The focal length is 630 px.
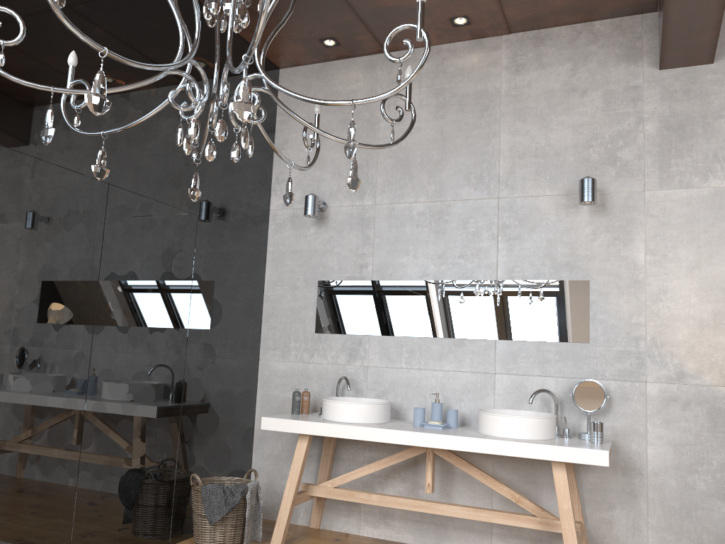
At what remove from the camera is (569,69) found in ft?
13.2

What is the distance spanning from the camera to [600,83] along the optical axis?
3942 mm

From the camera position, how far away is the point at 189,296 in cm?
390

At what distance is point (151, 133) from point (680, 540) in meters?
3.71

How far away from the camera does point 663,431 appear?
3534 mm

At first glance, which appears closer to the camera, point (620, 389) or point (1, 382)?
point (1, 382)

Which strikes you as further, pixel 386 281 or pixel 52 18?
pixel 386 281

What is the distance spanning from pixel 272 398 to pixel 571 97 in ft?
9.47

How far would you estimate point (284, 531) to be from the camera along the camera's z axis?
3.78 meters

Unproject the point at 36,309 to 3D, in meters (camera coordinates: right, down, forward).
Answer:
(-1.50, 0.17, 2.89)

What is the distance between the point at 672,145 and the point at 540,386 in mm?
1634

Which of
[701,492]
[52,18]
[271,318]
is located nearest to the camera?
[52,18]

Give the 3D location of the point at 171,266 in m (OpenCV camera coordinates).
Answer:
(-1.14, -0.03, 3.75)

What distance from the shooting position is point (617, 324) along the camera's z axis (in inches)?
146

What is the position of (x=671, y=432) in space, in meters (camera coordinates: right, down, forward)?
(1.73, 0.90, 3.52)

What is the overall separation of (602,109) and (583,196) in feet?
2.15

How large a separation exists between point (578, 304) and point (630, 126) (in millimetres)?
1136

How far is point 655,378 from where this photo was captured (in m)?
3.59

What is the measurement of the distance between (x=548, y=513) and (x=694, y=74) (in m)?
2.69

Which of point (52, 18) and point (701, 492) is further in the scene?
point (701, 492)

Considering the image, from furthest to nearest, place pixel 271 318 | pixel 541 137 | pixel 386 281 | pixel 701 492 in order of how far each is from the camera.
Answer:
1. pixel 271 318
2. pixel 386 281
3. pixel 541 137
4. pixel 701 492

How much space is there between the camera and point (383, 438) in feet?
11.7

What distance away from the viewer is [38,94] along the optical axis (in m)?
2.91
